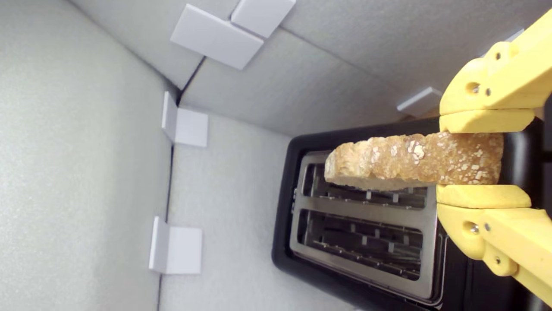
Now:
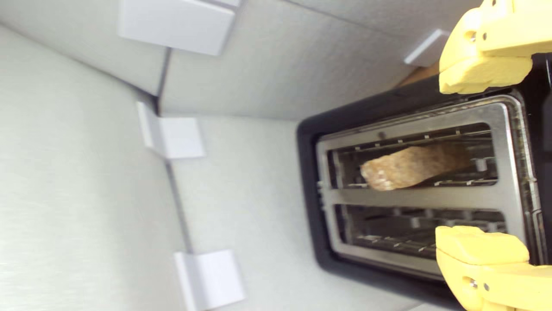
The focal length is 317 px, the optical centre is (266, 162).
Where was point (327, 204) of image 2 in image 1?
[295, 208]
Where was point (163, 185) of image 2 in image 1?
[165, 162]
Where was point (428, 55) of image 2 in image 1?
[417, 106]
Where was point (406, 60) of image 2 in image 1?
[398, 107]
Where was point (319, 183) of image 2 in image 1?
[295, 190]
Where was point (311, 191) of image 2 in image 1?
[287, 195]
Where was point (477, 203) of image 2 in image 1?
[406, 221]
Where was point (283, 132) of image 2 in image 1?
[277, 143]
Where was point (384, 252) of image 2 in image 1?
[330, 254]
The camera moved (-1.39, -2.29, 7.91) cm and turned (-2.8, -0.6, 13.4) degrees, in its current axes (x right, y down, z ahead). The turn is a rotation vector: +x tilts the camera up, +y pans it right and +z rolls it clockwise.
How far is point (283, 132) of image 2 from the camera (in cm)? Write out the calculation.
In image 1: (277, 143)
Lens distortion: small
Without the rotation = (277, 143) rotated by (2.8, 0.6, -13.4) degrees = (274, 125)
Disparity in x = 274 - 283 = -9 px, too small to triangulate
Estimated depth ~ 67.0 cm
